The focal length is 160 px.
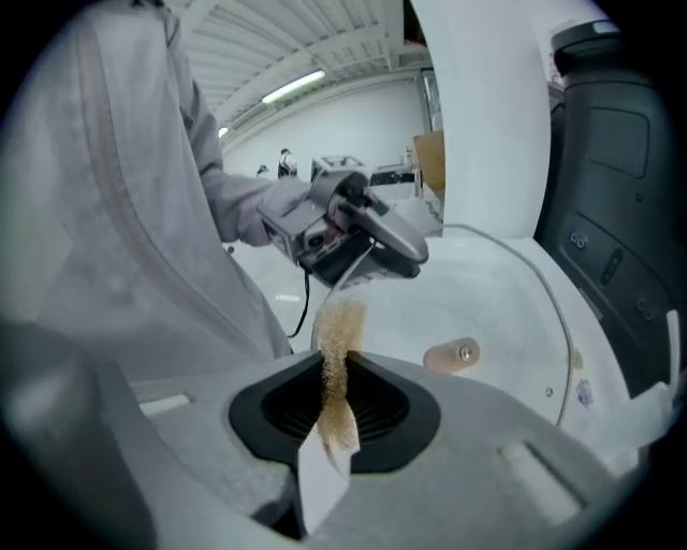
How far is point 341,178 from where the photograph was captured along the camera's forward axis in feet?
0.53

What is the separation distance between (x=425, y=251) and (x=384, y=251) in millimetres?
54

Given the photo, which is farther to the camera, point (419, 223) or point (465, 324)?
point (419, 223)

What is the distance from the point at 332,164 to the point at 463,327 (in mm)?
355

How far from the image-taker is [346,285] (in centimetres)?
19.0

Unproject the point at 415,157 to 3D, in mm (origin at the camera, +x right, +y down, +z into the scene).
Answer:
(665, -982, 1191)

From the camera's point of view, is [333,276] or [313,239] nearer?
[313,239]

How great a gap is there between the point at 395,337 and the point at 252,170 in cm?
479.4

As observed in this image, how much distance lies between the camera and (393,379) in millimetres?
67

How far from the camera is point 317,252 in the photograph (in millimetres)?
195

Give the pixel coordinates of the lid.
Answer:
(503,310)

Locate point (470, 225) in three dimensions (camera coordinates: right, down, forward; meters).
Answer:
(0.348, -0.117, 0.358)

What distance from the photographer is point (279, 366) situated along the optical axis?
7.8 centimetres

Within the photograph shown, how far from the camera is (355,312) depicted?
11.2 centimetres

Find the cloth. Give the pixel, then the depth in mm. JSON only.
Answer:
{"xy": [339, 348], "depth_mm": 96}

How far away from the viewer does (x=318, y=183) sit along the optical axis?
16.3cm

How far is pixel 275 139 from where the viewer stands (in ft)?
10.07

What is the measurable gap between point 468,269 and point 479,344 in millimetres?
175

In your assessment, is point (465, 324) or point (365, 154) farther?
point (365, 154)
